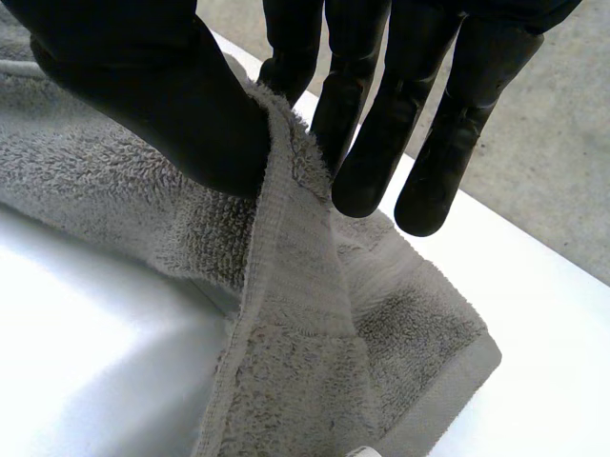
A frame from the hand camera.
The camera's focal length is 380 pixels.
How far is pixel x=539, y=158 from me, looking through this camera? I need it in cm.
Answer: 56.4 centimetres
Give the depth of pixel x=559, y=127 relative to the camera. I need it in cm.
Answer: 54.2 centimetres
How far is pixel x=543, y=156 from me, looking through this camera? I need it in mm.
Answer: 561 millimetres
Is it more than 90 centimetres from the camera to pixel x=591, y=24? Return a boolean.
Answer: false
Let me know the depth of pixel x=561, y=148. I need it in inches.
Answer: 21.5 inches
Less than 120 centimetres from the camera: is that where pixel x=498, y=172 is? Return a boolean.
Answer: true
